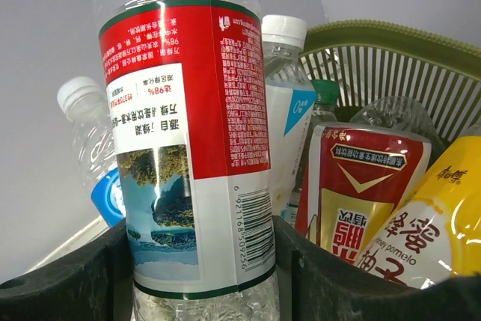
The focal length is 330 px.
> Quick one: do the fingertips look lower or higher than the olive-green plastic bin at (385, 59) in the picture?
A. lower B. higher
A
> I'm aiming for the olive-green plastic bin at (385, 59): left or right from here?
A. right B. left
A
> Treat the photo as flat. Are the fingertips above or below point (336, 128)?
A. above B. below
B
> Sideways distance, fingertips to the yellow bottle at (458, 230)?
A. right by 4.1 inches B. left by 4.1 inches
A
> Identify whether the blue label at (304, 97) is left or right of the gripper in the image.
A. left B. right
B
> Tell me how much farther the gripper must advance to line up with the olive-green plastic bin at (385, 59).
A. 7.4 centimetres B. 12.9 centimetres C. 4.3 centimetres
B
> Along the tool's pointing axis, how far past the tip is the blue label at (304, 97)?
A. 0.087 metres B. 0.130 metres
A
